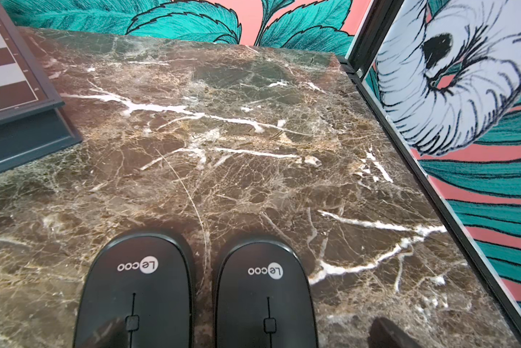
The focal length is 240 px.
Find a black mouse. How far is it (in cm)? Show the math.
Pixel: (265, 329)
Opposite edges: (214, 321), (314, 317)
Size in the image = sqrt((314 - 214)^2 + (321 - 317)^2) = 100 px
Real size ≈ 5.3 cm
Distance from the camera = focal length * real size / size in the image = 240 * 5.3 / 100 = 12.7 cm
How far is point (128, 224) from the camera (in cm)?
17.5
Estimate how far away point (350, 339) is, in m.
0.15
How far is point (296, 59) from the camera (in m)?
0.36
